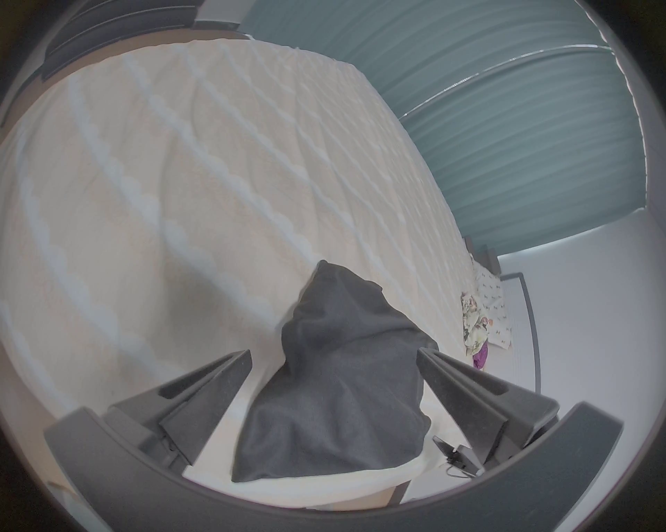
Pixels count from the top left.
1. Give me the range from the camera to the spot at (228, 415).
about 9.7 centimeters
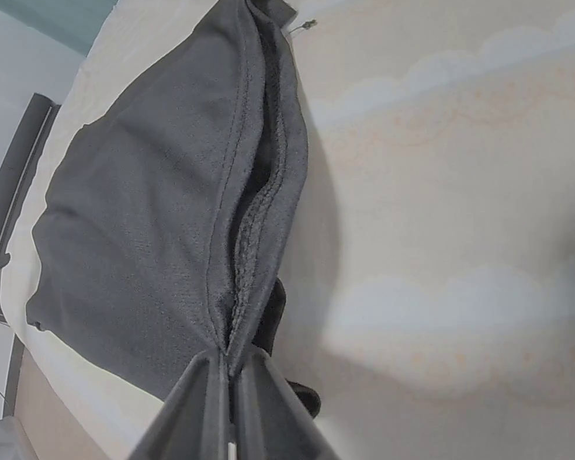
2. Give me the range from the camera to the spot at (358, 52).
about 11.7 centimeters
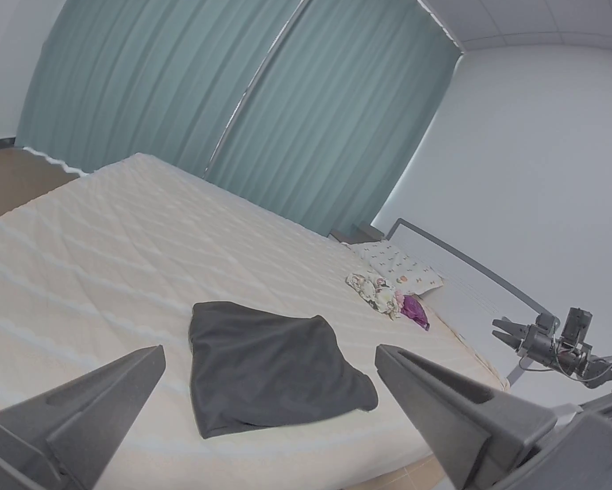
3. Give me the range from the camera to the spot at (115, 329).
about 23.2 centimeters
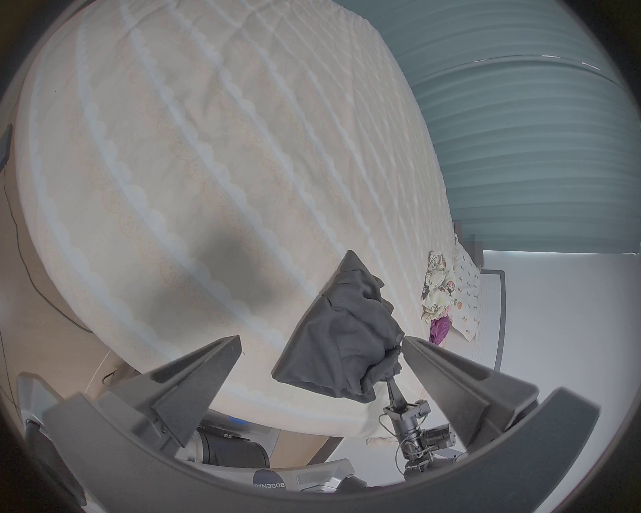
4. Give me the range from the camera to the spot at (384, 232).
about 35.7 centimeters
